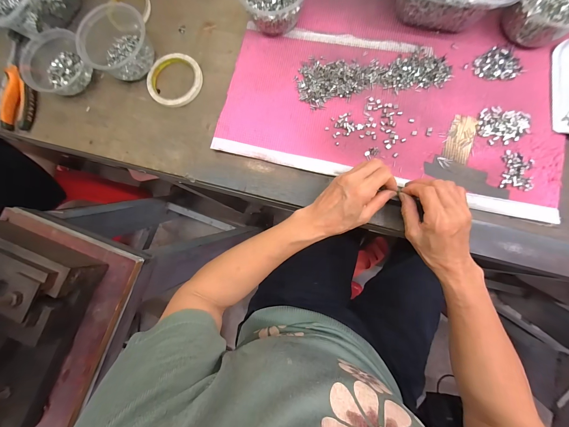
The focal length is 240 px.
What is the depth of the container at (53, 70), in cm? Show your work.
Endpoints: (19, 68), (92, 68)
Real size: about 13.3 cm
Size in pixels = 92 - 19 = 73 px
Distance from the camera = focal length * real size / size in pixels = 240 * 13.3 / 73 = 43.7 cm
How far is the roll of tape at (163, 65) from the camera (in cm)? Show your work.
Endpoints: (146, 80), (203, 80)
Real size: about 10.1 cm
Size in pixels = 203 - 146 = 57 px
Distance from the camera = focal length * real size / size in pixels = 240 * 10.1 / 57 = 42.5 cm
